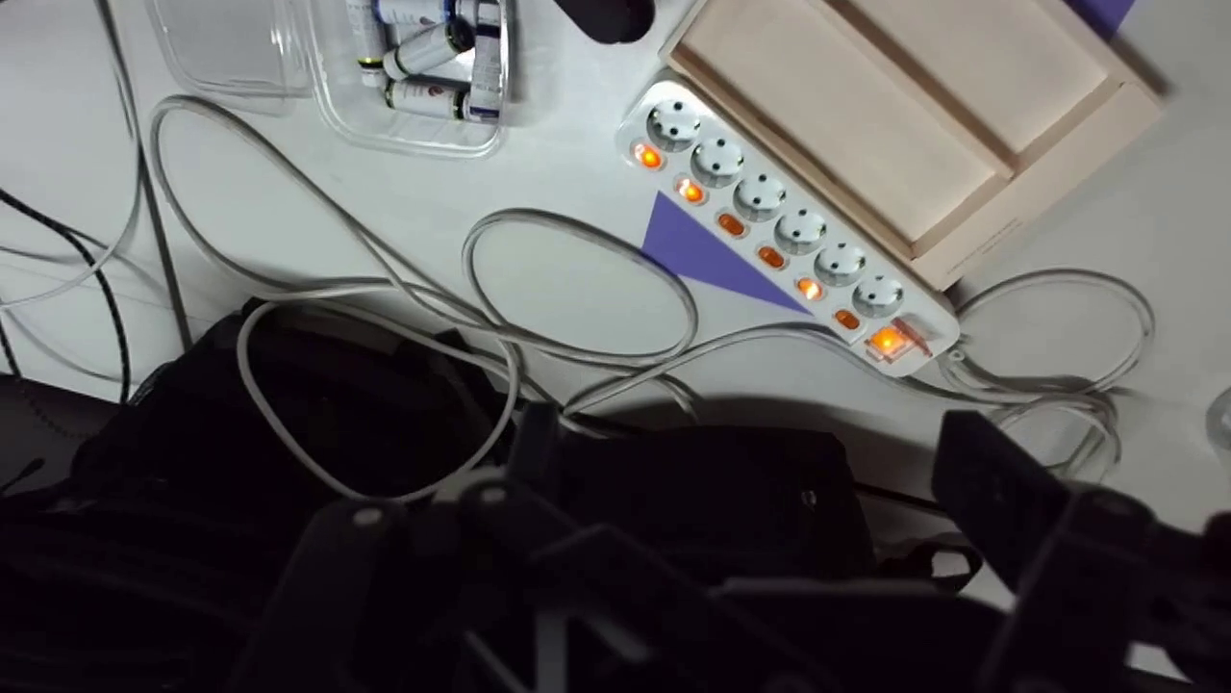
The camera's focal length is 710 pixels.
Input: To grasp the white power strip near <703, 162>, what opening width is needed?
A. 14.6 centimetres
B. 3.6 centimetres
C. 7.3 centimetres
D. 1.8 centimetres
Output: C. 7.3 centimetres
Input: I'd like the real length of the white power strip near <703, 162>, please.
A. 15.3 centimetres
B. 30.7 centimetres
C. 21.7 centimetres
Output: B. 30.7 centimetres
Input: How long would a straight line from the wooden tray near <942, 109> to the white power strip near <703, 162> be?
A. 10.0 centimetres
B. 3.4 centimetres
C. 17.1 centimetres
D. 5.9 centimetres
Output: C. 17.1 centimetres
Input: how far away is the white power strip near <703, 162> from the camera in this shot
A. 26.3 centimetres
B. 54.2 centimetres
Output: B. 54.2 centimetres
